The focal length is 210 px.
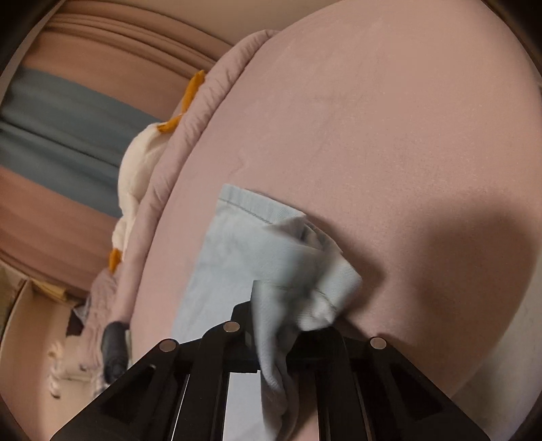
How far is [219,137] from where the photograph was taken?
343mm

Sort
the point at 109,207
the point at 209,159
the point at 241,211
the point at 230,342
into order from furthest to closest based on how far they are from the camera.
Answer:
the point at 109,207
the point at 209,159
the point at 241,211
the point at 230,342

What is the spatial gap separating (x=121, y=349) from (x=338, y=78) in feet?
2.914

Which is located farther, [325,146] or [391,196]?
[325,146]

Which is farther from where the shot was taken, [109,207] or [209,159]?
[109,207]

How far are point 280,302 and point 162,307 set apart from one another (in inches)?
11.59

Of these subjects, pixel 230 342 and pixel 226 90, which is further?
pixel 226 90

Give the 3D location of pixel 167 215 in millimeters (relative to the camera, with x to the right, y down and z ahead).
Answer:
(-264, -40, 488)

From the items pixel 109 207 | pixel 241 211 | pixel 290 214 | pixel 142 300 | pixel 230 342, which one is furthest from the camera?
pixel 109 207

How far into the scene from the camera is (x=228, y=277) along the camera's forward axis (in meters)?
0.162

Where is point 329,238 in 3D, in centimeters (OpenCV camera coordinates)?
(2.8, 0.4, 9.6)

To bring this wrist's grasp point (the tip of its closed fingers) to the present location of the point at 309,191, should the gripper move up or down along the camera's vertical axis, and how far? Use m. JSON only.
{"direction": "up", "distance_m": 0.060}

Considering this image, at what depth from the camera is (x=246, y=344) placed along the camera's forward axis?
0.235 ft

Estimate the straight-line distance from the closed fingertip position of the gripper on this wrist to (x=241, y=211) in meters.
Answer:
0.072

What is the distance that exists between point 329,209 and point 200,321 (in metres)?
0.156

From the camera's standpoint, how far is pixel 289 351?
0.071 m

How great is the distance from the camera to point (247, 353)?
0.067 meters

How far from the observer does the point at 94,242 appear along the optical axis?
1.130 metres

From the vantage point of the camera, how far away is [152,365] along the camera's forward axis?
5.1 cm

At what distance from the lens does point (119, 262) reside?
77.1 cm

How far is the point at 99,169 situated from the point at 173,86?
72.7 centimetres

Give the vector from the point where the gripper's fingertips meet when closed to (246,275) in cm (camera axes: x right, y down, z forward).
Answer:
(-1.8, -0.5, 1.3)

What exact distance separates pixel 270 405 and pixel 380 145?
0.449 ft

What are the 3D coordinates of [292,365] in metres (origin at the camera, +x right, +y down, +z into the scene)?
(0.008, 0.052, 0.069)

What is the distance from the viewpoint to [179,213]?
37.4 cm

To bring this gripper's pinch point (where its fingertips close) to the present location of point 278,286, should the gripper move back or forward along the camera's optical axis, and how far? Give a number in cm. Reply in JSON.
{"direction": "back", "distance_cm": 4.7}

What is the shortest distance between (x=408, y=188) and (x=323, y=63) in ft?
0.603
